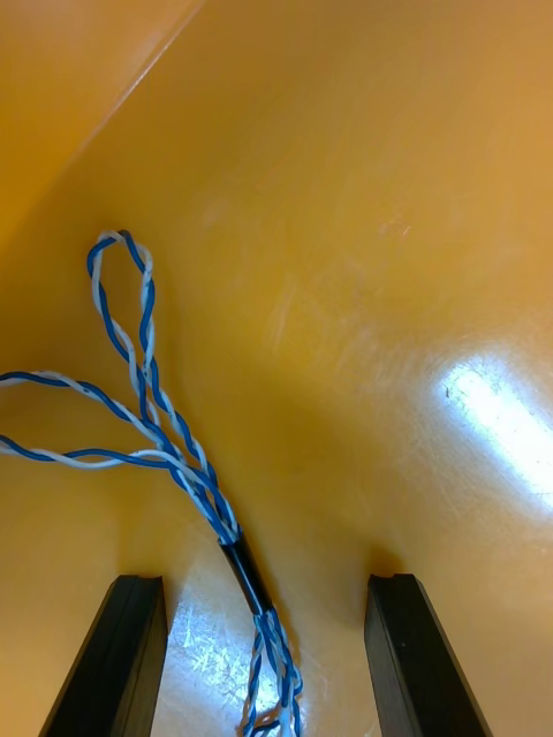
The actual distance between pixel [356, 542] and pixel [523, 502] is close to 3.8 cm.
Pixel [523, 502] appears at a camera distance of 9.9 cm.
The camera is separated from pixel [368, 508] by 9.8 cm.
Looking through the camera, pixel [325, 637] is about 10.7 cm away.
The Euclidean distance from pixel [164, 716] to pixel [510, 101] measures 15.4 cm.
